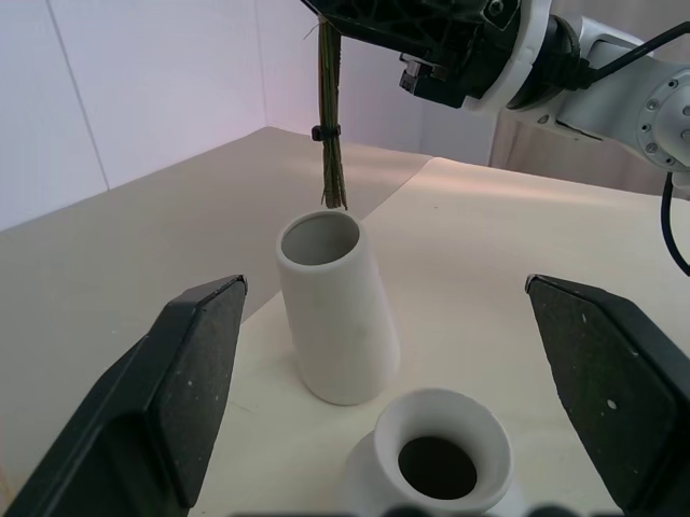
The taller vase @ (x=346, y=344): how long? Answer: It's 14.0 cm long.
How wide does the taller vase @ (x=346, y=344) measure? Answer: About 6.9 cm.
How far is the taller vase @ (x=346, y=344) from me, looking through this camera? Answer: It's 28.1 cm away.
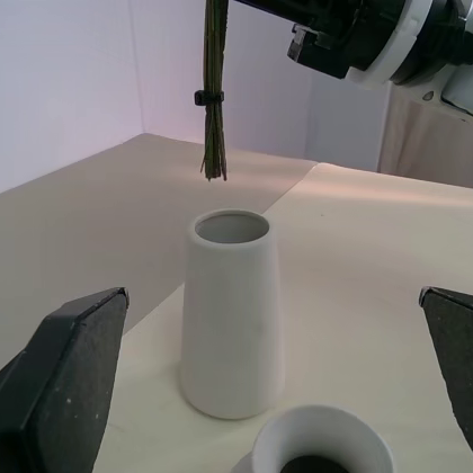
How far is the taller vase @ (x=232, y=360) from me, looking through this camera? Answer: It's 28.5 cm away.
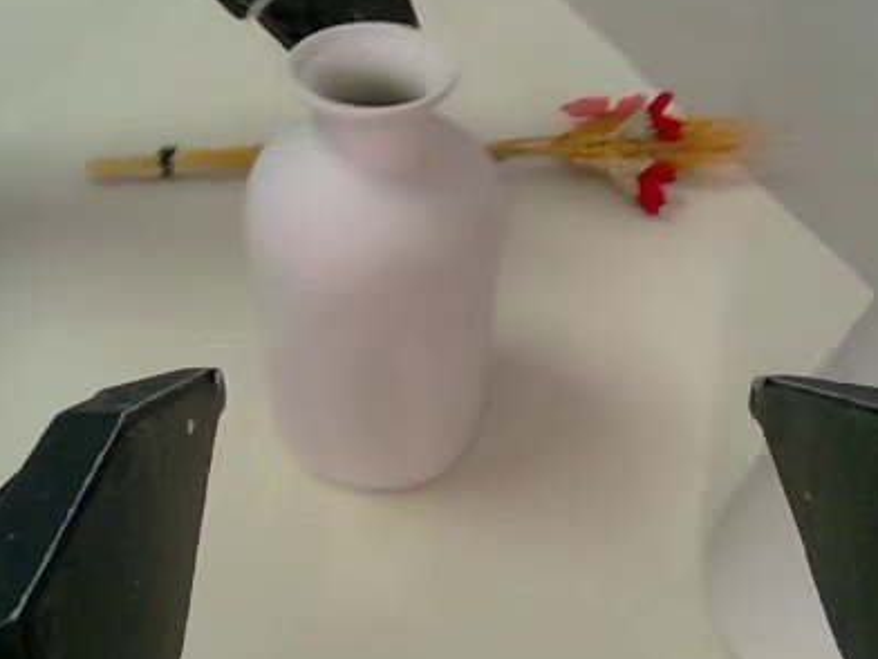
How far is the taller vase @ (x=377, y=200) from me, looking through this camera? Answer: It's 23.0 cm away.
